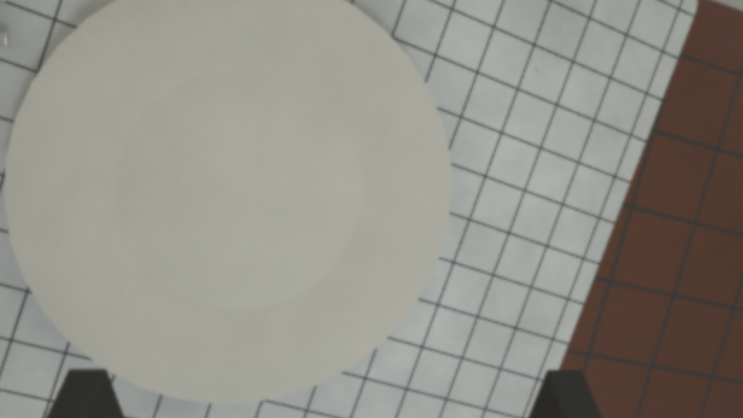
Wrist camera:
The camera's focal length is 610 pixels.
The distance from the camera to the plate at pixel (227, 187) is 0.349 m.
Measured at the fingertips, my distance to the spot at pixel (21, 159) is 0.268 m.
The distance from the camera to the spot at pixel (239, 296) is 0.359 m.
